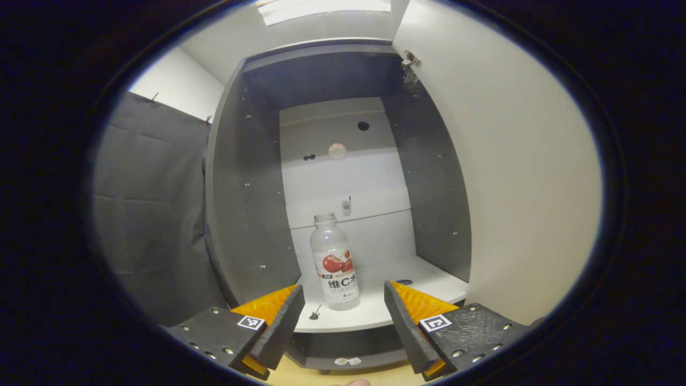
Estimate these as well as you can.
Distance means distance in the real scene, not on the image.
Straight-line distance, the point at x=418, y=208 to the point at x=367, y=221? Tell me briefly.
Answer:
Estimated: 15.3 centimeters.
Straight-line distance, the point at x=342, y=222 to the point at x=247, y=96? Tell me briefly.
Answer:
Estimated: 45.8 centimeters.
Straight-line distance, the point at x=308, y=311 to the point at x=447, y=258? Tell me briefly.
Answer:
Estimated: 31.5 centimeters.
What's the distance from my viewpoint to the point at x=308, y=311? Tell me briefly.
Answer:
Depth: 26.3 centimeters.
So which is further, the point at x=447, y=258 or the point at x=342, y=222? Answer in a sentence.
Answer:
The point at x=342, y=222 lies farther out.
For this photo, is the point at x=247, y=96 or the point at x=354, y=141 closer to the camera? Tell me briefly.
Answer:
Closer: the point at x=247, y=96
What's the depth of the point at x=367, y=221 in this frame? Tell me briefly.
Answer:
49.4 centimeters.
